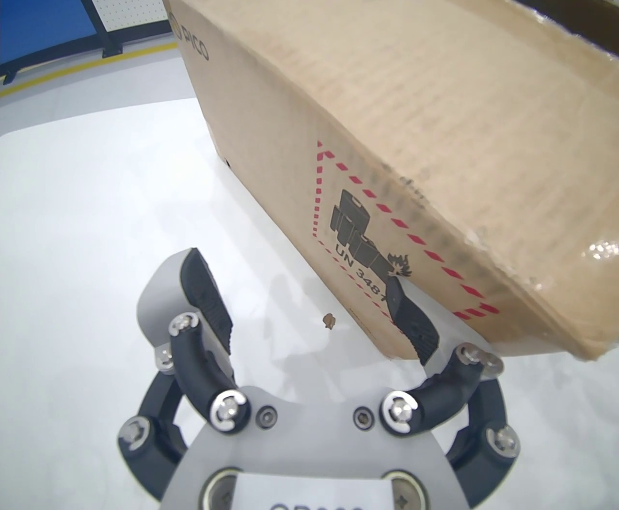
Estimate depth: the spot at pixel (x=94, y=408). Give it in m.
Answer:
It's roughly 0.17 metres from the lens.
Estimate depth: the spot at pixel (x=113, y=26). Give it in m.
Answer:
It's roughly 1.37 metres from the lens.
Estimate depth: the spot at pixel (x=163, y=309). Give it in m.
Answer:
It's roughly 0.08 metres from the lens.
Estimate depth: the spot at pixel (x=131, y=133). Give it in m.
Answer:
It's roughly 0.30 metres from the lens.
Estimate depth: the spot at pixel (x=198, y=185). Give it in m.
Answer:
It's roughly 0.27 metres from the lens.
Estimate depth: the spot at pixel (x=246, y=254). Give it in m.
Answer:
It's roughly 0.24 metres from the lens.
